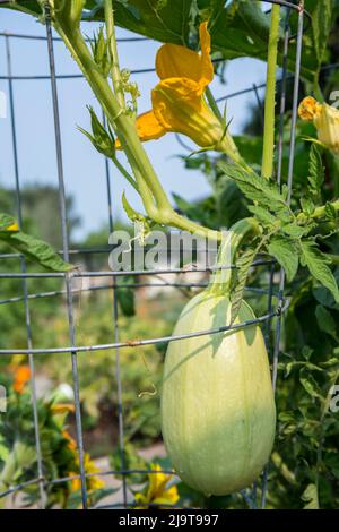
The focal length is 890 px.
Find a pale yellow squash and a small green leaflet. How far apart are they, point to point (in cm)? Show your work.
Pale yellow squash: at (218, 400), depth ≈ 90.4 cm
Small green leaflet: at (258, 189), depth ≈ 90.1 cm
Difference across the image ≈ 21.7 cm
Depth difference = 90.4 - 90.1 = 0.3 cm
Straight-line distance = √(difference across the image² + depth difference²) = √(21.7² + 0.3²) = 21.7 cm
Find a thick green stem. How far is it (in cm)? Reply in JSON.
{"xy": [129, 138], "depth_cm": 93.3}
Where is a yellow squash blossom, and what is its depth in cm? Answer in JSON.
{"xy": [184, 99], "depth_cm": 94.2}
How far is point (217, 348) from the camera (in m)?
0.916
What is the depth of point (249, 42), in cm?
116.3
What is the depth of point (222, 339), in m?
0.917
